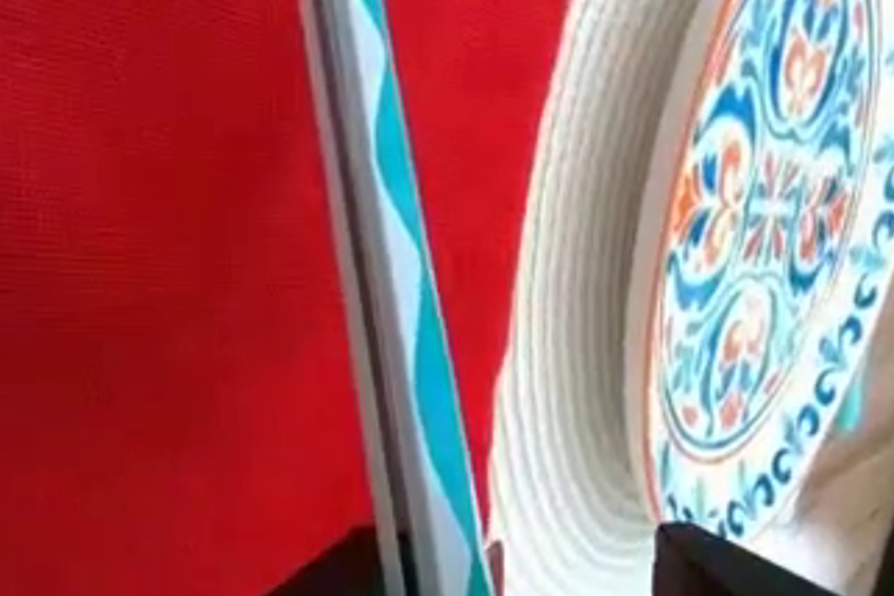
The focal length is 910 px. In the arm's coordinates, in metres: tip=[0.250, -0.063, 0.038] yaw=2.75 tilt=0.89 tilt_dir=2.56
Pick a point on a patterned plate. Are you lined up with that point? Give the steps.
Patterned plate: at (806, 87)
Spot straight below the gripper: (273, 438)
Offset right in the image ≈ 0.196 m
Offset up in the image ≈ 0.027 m
Image right, in the arm's axes = (cos(yaw), sin(yaw)) = (cos(2.75), sin(2.75)) = (-0.924, 0.382)
Image up, in the arm's axes = (-sin(yaw), cos(yaw)) = (-0.382, -0.924)
Move = offset right · image right + offset up · image up = 0.196 · (-0.924, 0.382) + 0.027 · (-0.382, -0.924) = (-0.191, 0.050) m
Goal = tip + move = (0.250, -0.063) + (-0.191, 0.050) = (0.059, -0.013) m
Distance to move = √((-0.191)² + 0.050²) = 0.197 m
Lined up (within 0.02 m)? 0.197 ≥ 0.02, so no
